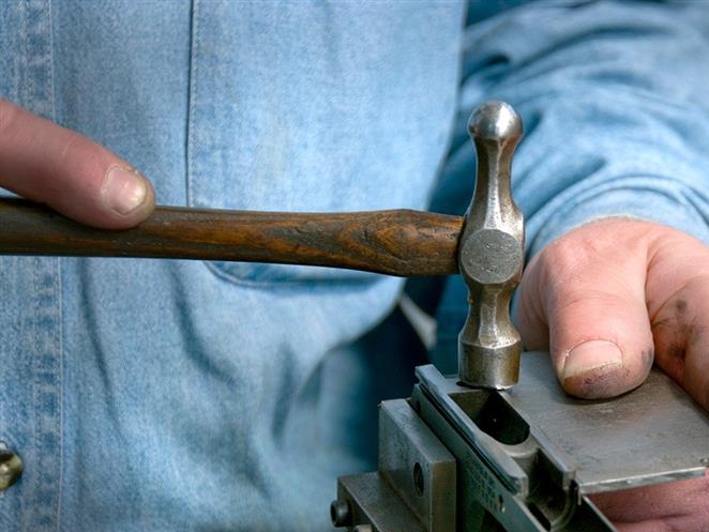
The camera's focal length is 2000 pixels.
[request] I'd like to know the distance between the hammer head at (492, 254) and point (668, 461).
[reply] 6.6 centimeters
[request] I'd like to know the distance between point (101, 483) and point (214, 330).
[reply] 5.3 centimeters
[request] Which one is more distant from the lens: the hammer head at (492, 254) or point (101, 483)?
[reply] point (101, 483)
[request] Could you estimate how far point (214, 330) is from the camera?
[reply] 55.6 centimeters
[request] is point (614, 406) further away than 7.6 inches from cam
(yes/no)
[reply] yes
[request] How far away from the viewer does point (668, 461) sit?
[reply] 44.7 centimeters
